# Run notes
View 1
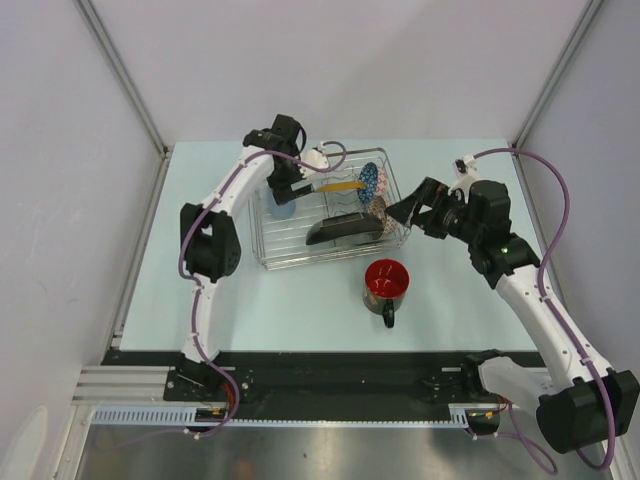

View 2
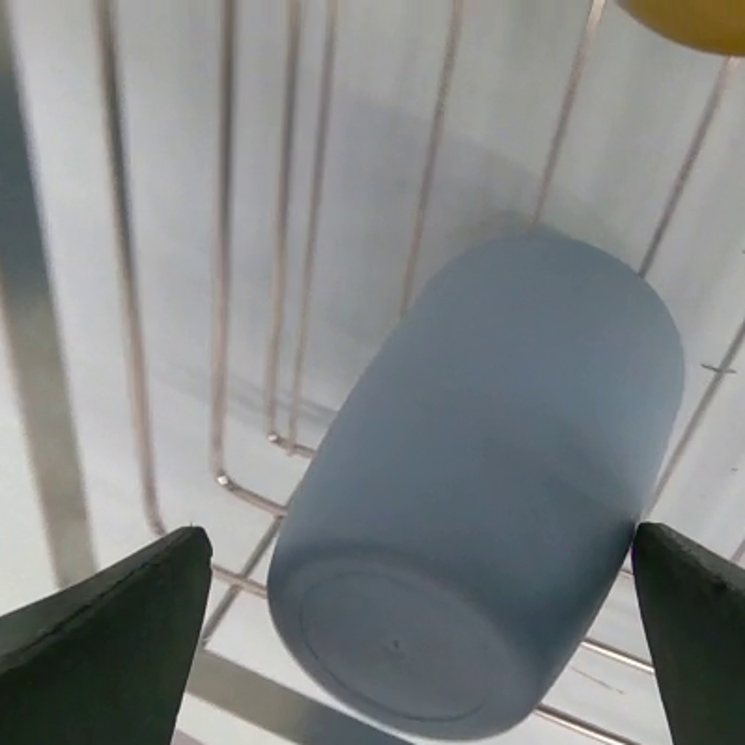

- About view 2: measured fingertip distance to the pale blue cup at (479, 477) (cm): 3.7
